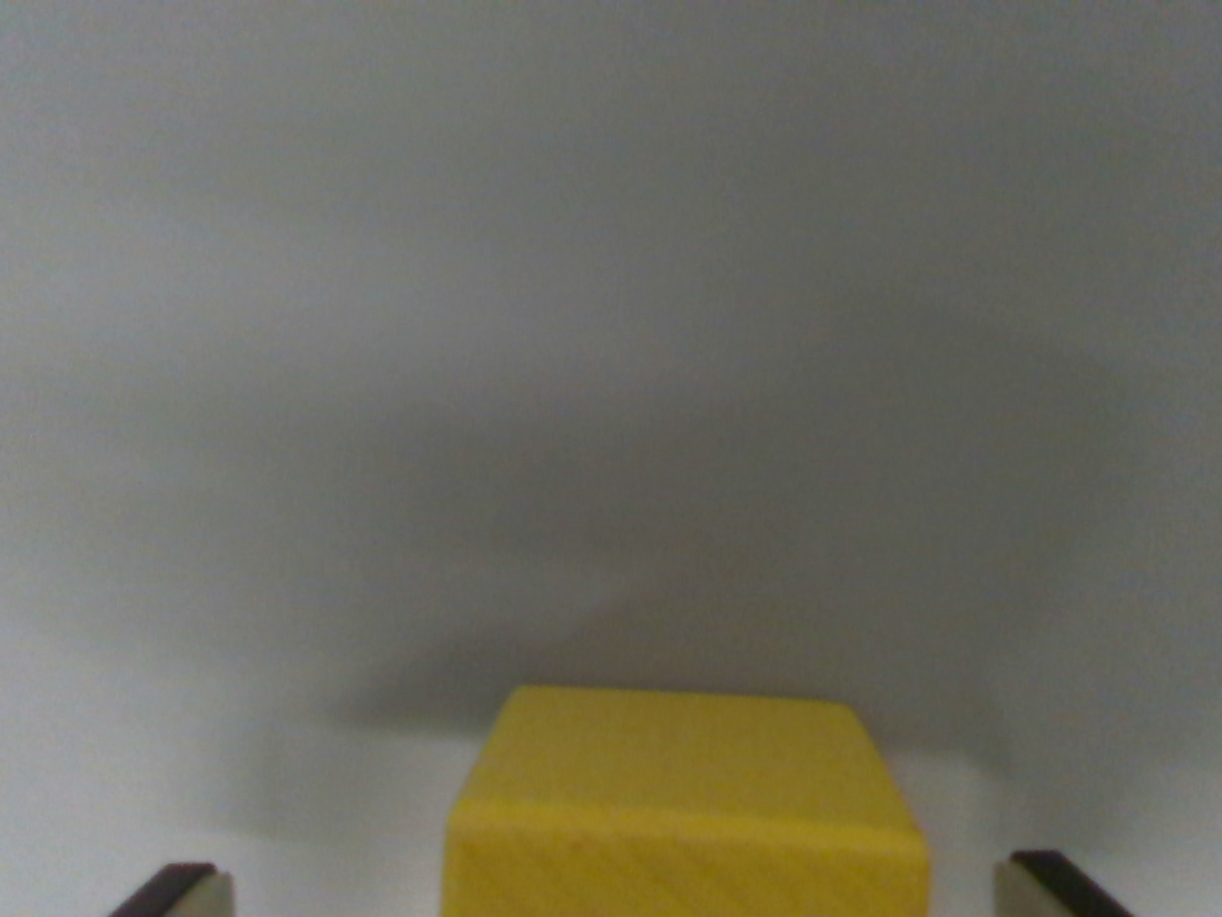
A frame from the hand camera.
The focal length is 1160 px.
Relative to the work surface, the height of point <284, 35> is 0.000 meters.
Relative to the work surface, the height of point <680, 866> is 0.042 meters.
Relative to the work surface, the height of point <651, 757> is 0.025 meters.
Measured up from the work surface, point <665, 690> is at 0.000 meters.
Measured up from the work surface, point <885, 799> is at 0.032 meters.
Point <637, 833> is 0.042 meters above the work surface.
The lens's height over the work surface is 0.141 meters.
